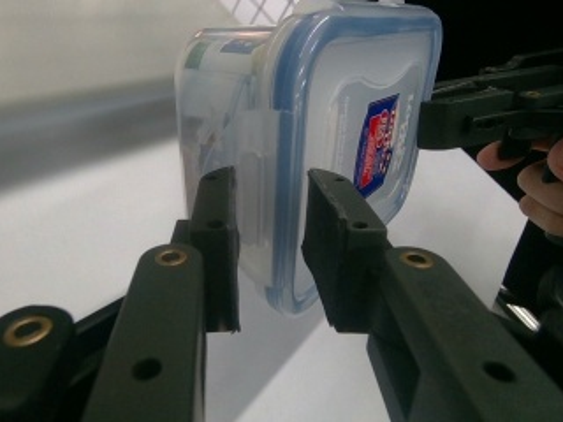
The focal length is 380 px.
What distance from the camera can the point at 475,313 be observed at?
0.06 metres

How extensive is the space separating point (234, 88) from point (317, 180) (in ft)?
0.13

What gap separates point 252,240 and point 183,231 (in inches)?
1.41

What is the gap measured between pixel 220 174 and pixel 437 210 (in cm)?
33.9

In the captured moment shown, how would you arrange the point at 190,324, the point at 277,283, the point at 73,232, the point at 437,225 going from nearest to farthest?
the point at 190,324
the point at 277,283
the point at 73,232
the point at 437,225

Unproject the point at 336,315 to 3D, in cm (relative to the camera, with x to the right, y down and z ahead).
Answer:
(1.3, 2.4, 9.0)

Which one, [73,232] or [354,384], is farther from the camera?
[354,384]

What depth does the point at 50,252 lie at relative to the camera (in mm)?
167

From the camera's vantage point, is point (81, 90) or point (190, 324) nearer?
point (190, 324)

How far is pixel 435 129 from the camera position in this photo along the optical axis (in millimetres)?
181

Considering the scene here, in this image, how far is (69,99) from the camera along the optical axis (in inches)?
8.66

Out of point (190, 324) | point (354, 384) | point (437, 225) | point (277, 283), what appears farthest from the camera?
point (437, 225)

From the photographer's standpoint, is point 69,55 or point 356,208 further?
point 69,55

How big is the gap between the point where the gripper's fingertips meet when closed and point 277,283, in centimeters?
2.0

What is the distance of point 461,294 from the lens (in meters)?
0.07

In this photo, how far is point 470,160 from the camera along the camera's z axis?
53.2 cm

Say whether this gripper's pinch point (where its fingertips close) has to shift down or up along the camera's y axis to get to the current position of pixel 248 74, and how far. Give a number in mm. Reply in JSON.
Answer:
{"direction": "up", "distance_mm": 46}

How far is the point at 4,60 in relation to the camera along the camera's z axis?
8.04 inches

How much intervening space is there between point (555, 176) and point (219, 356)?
0.20 m

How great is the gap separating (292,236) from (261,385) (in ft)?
0.36

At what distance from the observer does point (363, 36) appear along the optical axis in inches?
4.93

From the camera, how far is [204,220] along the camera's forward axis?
8.2 centimetres

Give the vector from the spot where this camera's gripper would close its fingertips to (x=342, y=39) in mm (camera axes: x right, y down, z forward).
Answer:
(18, -57, 2)

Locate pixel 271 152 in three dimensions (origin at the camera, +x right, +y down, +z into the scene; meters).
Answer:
(-0.003, -0.016, 0.106)

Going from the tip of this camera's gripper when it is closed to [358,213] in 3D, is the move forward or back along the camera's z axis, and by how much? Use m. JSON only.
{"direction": "back", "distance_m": 0.026}

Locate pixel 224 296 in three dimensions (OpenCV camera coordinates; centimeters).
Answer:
(-1.2, 1.8, 8.2)

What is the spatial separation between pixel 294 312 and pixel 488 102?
0.427 ft
